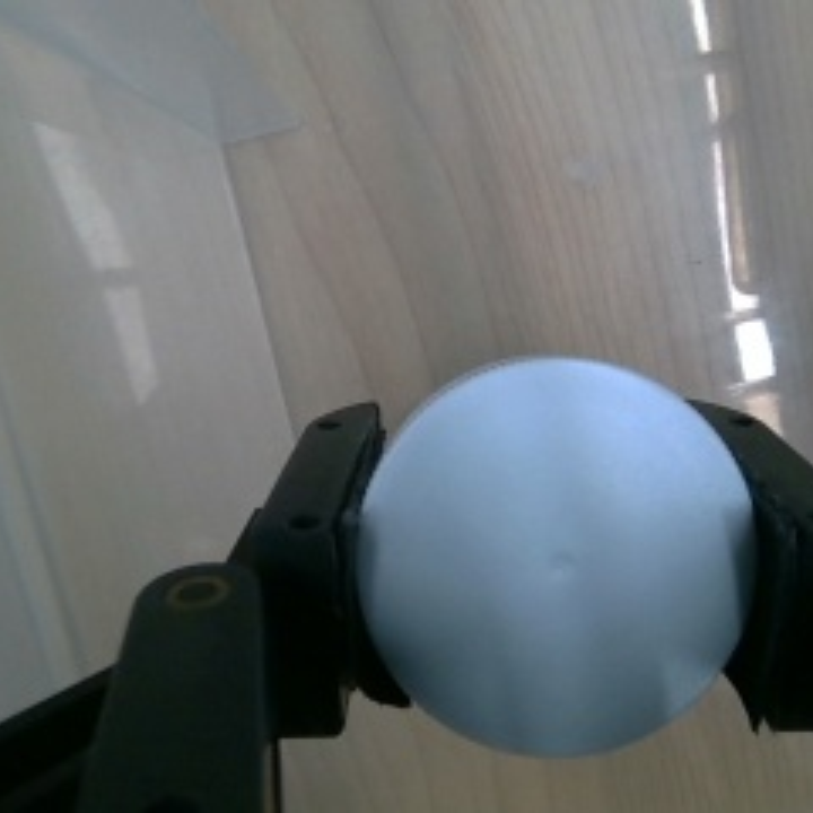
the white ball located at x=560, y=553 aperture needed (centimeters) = 4.2
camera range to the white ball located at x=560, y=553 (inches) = 3.0
